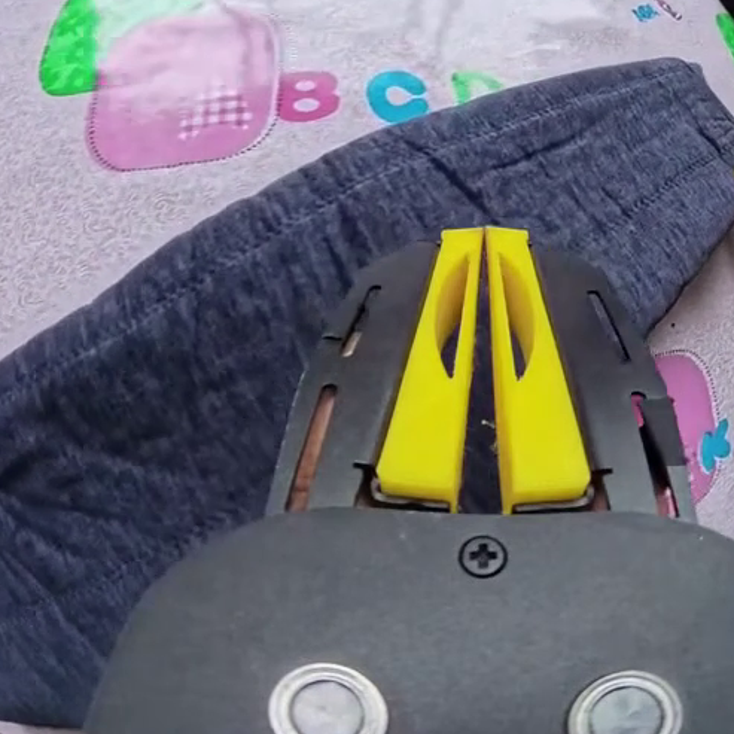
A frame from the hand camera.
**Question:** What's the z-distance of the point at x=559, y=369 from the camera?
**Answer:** around 8cm

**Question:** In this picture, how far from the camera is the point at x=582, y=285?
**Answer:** around 9cm

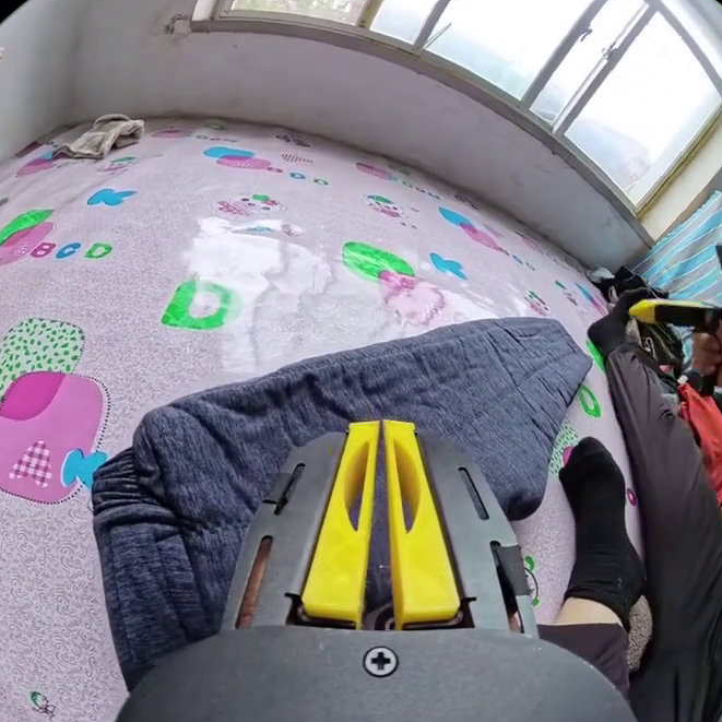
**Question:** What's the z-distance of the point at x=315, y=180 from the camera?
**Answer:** around 74cm

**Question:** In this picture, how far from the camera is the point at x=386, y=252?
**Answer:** around 58cm

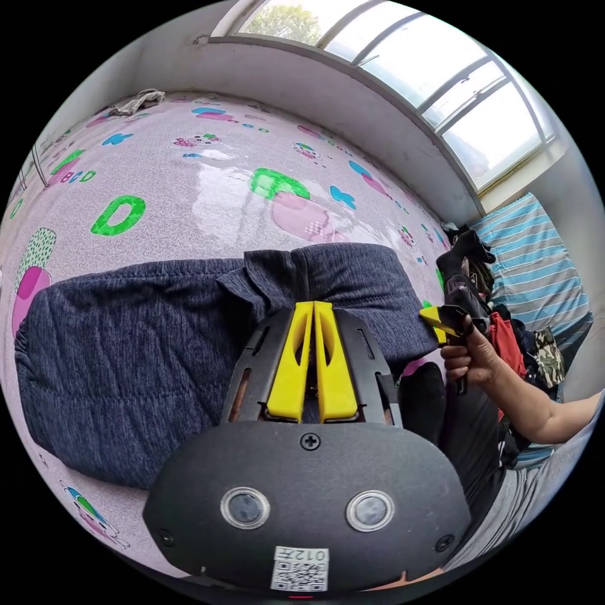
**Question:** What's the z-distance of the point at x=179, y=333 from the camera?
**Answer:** around 12cm

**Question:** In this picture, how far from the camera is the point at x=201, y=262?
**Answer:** around 15cm

